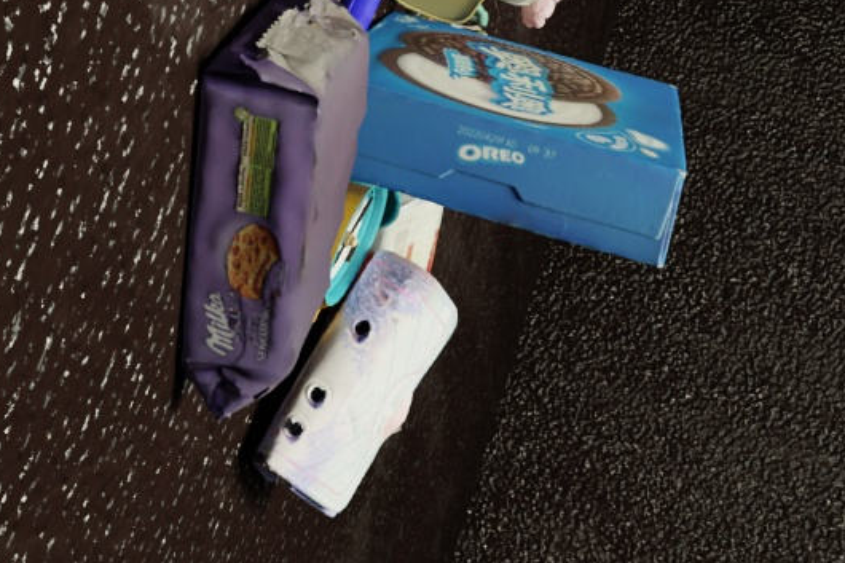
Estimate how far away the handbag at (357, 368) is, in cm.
95.1
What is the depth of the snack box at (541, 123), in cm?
84.8
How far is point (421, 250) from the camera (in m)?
1.069
